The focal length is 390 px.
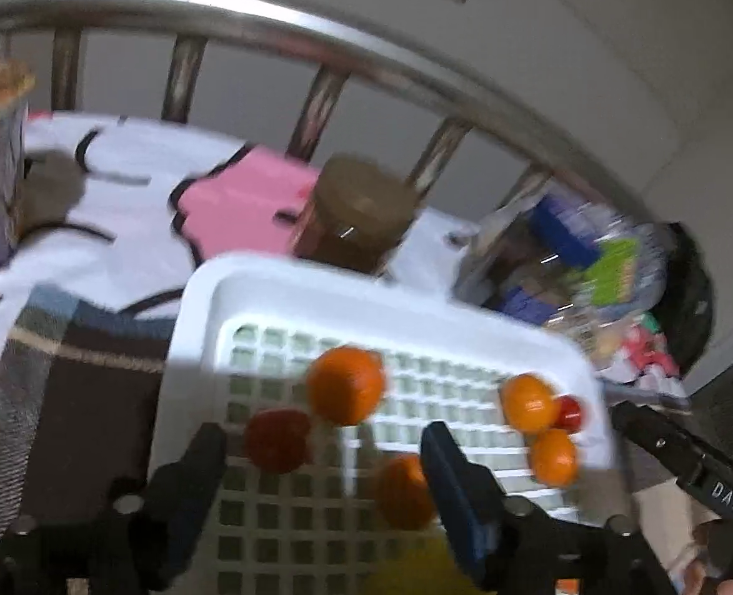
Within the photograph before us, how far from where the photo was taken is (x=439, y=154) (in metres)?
0.412

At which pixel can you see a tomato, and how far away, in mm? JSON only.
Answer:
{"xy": [278, 440], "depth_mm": 140}

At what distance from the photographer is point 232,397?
0.552ft

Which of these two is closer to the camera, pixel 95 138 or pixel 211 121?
pixel 95 138

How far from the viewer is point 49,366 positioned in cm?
13.5

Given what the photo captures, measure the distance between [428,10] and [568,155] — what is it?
23.6 cm

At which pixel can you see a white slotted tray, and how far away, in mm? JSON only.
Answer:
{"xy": [215, 299], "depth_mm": 177}

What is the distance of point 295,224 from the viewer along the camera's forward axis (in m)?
0.291

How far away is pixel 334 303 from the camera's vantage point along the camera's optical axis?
0.700 ft

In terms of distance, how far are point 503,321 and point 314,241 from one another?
14.3 centimetres

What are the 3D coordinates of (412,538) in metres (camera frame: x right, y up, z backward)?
(0.026, -0.117, -0.161)

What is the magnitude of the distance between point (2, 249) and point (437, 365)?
0.936ft

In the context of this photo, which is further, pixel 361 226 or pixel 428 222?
pixel 428 222

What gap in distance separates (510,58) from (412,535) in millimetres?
440

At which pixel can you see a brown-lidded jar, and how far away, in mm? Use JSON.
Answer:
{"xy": [359, 218], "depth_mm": 229}

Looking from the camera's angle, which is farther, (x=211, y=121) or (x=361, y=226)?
(x=211, y=121)

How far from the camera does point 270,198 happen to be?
0.300 metres

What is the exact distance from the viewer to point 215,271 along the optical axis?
0.595ft

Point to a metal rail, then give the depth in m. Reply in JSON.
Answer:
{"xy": [265, 31], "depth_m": 0.276}

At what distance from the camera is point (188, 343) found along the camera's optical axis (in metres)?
0.150

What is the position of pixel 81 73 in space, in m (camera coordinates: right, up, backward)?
(-0.284, 0.246, -0.267)
